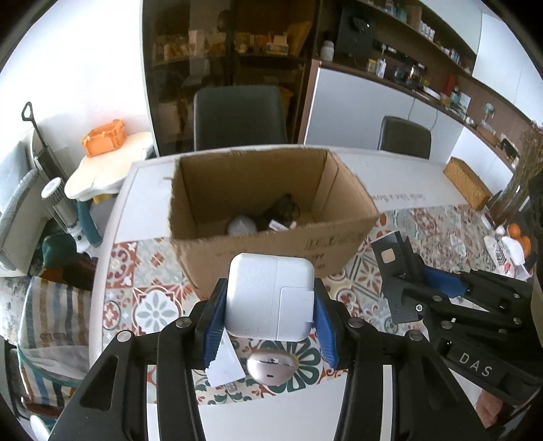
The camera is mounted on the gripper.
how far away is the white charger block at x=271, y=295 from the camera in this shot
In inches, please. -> 3.8
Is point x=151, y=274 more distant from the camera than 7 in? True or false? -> True.
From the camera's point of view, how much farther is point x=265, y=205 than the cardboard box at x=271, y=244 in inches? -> 6.4
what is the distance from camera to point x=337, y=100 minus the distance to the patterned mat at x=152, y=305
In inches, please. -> 24.4
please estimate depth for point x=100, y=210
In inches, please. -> 49.7
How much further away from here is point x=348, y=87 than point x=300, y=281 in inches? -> 28.7
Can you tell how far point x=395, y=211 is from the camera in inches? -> 18.0
